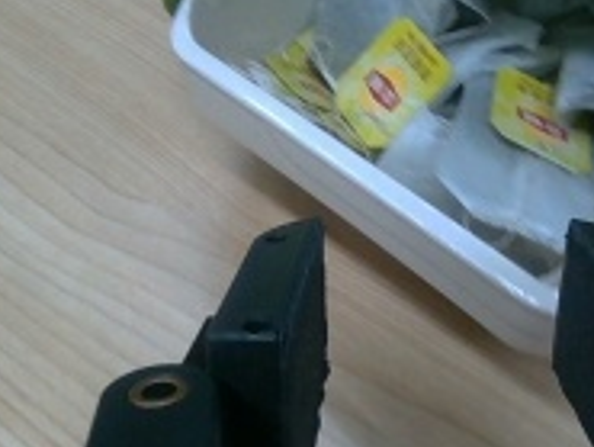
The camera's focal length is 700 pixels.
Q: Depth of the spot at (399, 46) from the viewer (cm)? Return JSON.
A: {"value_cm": 19.6}
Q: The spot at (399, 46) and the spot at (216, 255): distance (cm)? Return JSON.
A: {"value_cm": 8.3}
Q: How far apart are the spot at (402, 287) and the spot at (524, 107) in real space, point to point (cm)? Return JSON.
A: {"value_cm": 6.6}
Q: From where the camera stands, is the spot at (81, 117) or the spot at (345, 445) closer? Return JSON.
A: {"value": "spot at (345, 445)"}
